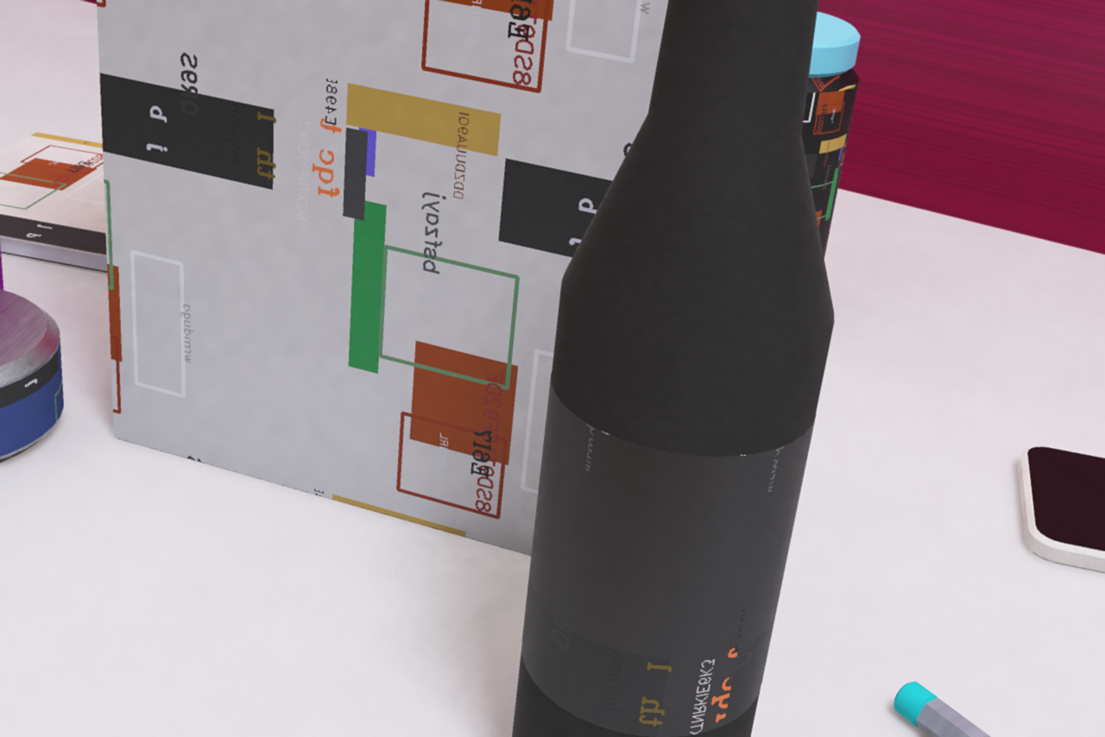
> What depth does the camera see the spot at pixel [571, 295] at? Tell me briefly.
Looks like 31.6 centimetres.
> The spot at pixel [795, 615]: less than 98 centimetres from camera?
Yes
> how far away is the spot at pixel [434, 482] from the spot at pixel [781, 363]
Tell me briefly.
Just about 19.4 centimetres.
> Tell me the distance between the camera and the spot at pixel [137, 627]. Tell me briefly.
The camera is 42.4 centimetres from the spot at pixel [137, 627].
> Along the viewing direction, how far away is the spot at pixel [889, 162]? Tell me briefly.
Close to 99.2 centimetres.
